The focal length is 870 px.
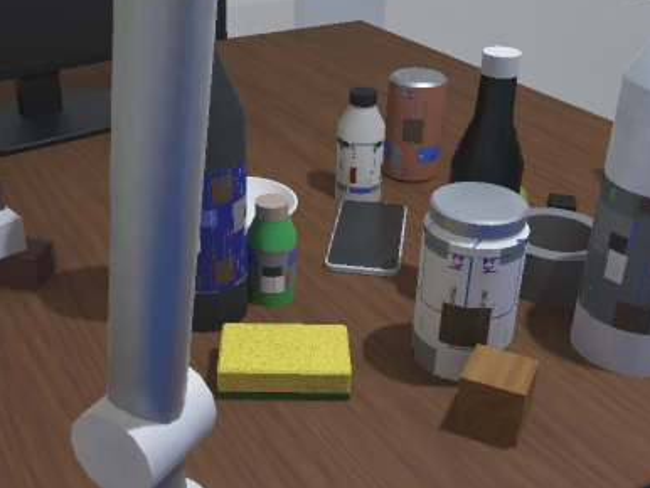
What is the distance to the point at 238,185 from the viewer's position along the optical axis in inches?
27.44

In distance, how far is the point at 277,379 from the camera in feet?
2.154

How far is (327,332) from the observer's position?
70.2 centimetres

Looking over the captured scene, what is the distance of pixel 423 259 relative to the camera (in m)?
0.671

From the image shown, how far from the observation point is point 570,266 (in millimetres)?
781

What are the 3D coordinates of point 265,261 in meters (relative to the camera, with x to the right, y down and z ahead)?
(-0.053, 0.016, 0.760)

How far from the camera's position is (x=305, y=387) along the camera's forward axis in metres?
0.661

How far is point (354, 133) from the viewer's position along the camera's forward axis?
933 mm

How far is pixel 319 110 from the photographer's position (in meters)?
1.246

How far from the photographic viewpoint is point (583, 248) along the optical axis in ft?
2.799
